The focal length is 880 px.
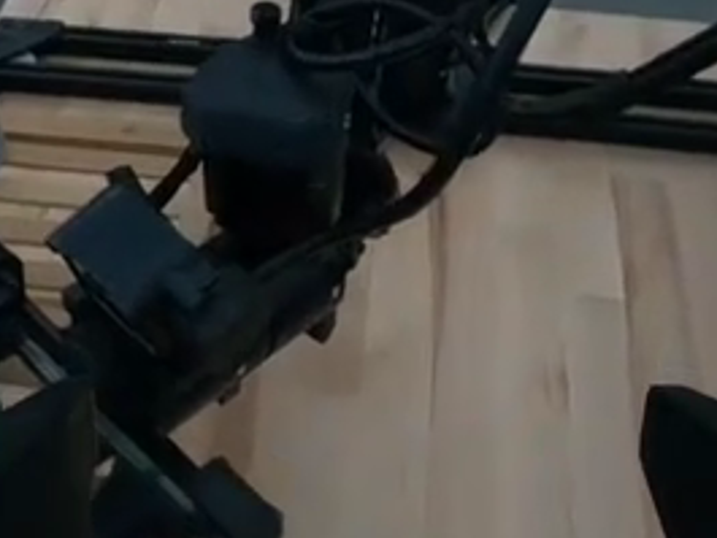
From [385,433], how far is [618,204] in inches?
11.26

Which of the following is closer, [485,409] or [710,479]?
[710,479]

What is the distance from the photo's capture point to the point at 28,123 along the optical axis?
2.365 feet

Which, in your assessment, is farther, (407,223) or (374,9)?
(407,223)

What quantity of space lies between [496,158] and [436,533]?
335 millimetres

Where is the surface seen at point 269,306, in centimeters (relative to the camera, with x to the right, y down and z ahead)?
(-3.3, 1.4, 32.3)

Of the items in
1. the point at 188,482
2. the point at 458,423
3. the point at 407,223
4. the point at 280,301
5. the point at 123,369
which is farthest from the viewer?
the point at 407,223

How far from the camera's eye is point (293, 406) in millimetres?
575

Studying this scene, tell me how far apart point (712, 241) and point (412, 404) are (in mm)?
284

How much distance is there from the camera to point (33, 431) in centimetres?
8.6

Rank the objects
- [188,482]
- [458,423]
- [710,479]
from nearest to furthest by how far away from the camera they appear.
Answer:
1. [710,479]
2. [188,482]
3. [458,423]

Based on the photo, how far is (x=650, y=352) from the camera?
2.040 feet

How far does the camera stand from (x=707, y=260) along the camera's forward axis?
2.228ft

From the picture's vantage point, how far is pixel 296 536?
520 millimetres

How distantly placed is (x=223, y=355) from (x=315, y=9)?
0.14 meters

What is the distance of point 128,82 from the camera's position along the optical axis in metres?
0.75

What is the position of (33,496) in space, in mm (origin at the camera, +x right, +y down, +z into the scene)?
(-32, 22, 83)

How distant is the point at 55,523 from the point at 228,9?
0.80 meters

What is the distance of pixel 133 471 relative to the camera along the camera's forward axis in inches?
11.51

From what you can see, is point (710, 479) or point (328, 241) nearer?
point (710, 479)

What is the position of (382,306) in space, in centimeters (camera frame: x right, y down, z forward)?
(1.7, 2.7, 63.3)

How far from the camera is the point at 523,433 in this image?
57.4 cm

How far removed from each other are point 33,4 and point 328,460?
0.55m
